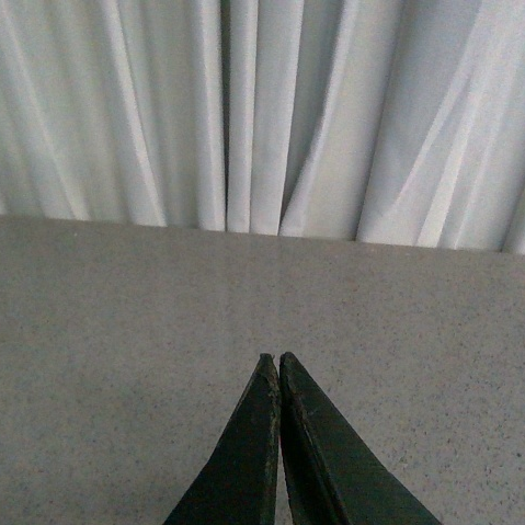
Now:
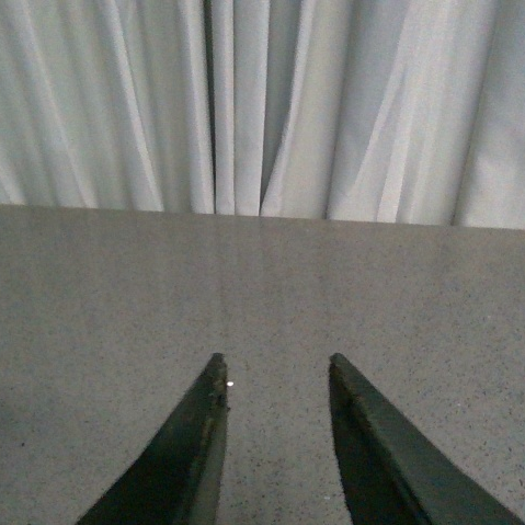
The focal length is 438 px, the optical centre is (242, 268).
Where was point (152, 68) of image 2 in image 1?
[155, 61]
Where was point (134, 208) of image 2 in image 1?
[131, 222]
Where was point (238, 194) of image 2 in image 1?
[254, 209]
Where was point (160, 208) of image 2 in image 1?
[162, 223]
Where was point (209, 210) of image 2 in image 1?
[220, 227]
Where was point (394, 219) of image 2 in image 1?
[436, 244]
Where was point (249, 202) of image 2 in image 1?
[267, 218]
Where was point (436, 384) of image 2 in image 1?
[524, 490]
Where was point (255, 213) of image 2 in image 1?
[274, 231]
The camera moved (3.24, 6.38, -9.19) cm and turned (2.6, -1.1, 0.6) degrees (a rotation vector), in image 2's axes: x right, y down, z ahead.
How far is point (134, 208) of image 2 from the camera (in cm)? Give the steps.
Same point in image 1: (131, 222)
Lens distortion: small
Without the rotation = (131, 222) rotated by (-2.6, 1.1, -0.6) degrees = (140, 243)
Parallax in y = 243 − 208 = 35 px
Pixels from centre = 243 − 268 = -25 px
Depth = (focal length × move down − pixels from centre × move ahead) ÷ parallax = (438 × 6.38 − (-25) × (-9.19)) ÷ 35 = (2794.44 − 229.75) ÷ 35 = 2564.69 ÷ 35 = 73.3 cm
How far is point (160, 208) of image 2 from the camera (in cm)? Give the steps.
Same point in image 1: (162, 223)
Lens distortion: small
Without the rotation = (162, 223) rotated by (-2.6, 1.1, -0.6) degrees = (171, 244)
Parallax in y = 244 − 208 = 36 px
Pixels from centre = 244 − 268 = -24 px
Depth = (focal length × move down − pixels from centre × move ahead) ÷ parallax = (438 × 6.38 − (-24) × (-9.19)) ÷ 36 = (2794.44 − 220.56) ÷ 36 = 2573.88 ÷ 36 = 71.5 cm
